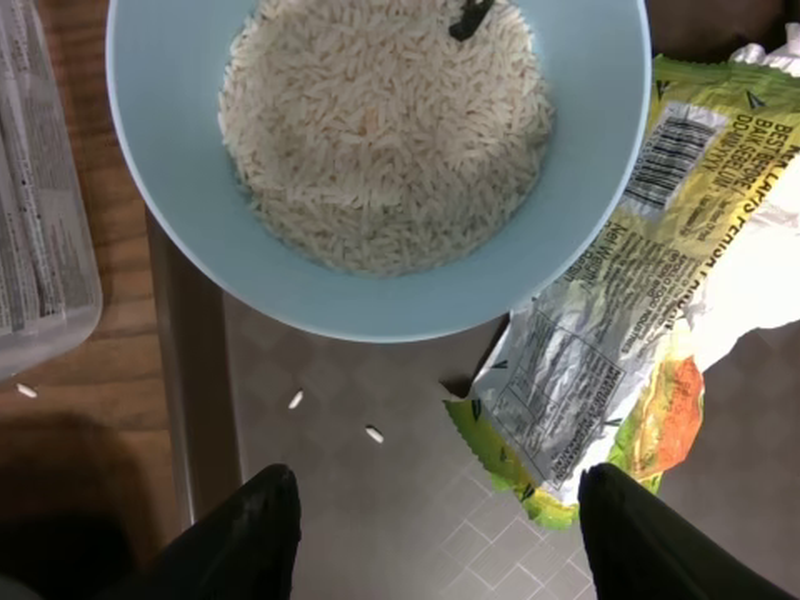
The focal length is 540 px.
How far does the bowl at column 169, row 35 sit to either side of the jaws?
Answer:
Left by 6.5 cm
How far in front of the tool tip does the bowl at column 169, row 35 sit along the gripper's axis, ignoring sideways offset?
Answer:
Approximately 7.3 cm
To point directly at the bowl at column 169, row 35, which way does the arm need to shift in the wrist camera view, upward or downward?
Answer:
Up
